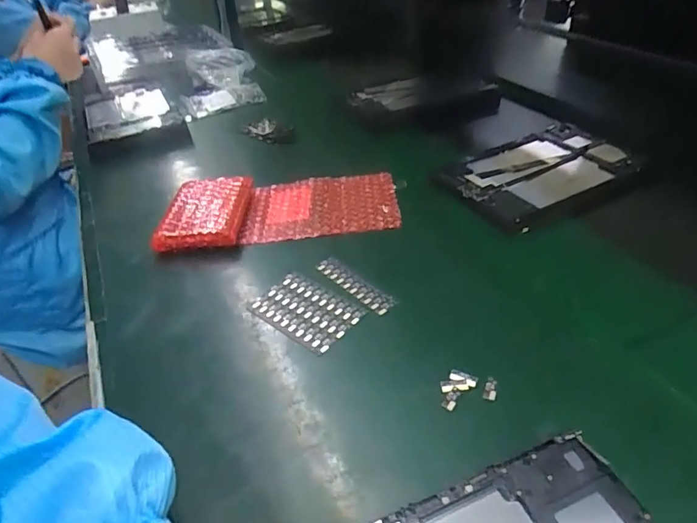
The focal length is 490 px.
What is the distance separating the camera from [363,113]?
87.1 cm

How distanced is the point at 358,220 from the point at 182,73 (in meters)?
0.695

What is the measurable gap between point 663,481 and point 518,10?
1367mm

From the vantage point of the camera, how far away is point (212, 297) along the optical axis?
0.487 m

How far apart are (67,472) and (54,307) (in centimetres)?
66.9

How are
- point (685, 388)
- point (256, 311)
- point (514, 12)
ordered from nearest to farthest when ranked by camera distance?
point (685, 388)
point (256, 311)
point (514, 12)

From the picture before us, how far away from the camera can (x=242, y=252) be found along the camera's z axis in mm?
545

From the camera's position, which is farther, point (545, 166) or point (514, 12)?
point (514, 12)

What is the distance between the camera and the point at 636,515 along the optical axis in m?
0.266

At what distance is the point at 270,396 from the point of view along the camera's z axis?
1.279 ft

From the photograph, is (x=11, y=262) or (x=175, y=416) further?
(x=11, y=262)

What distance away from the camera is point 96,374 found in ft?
1.368

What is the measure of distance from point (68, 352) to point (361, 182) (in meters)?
0.629

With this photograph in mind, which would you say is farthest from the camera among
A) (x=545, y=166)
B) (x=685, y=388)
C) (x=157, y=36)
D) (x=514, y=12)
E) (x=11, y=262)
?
(x=514, y=12)

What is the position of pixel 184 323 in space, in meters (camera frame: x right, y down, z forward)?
(-0.157, 0.059, 0.466)

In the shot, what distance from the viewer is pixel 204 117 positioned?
90.8 centimetres

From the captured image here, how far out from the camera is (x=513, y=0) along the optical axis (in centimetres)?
132.7

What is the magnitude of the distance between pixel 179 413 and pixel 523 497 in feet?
0.838

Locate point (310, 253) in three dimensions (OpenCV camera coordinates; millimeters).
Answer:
(-42, -9, 535)

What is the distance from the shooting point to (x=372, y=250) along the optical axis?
0.533m

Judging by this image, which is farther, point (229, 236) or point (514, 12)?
point (514, 12)

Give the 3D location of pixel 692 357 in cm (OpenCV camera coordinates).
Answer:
(26.2, 7.3, 37.0)

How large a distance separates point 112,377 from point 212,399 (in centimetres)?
9.4
